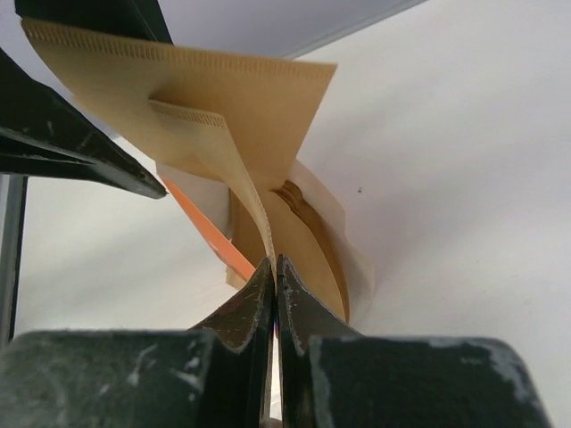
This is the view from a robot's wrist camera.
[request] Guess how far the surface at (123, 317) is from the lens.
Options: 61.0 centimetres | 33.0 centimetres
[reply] 33.0 centimetres
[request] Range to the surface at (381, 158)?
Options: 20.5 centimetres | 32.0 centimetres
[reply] 32.0 centimetres
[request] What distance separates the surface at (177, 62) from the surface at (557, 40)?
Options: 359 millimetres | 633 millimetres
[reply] 359 millimetres
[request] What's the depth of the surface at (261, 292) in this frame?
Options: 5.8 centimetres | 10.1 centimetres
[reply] 10.1 centimetres
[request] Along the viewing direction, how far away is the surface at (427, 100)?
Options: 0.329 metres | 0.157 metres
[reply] 0.329 metres
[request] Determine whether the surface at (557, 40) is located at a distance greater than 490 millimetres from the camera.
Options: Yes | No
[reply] No
